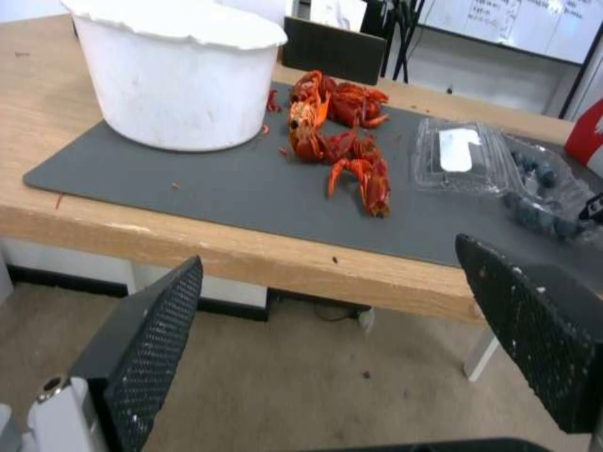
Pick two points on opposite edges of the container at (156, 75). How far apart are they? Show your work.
Physical span ≈ 18.0 cm
Edges: (90, 75), (271, 75)
Span in pixels = 271 − 90 = 181 px
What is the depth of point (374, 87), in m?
0.711
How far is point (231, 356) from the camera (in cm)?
107.2
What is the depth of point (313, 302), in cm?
129.7
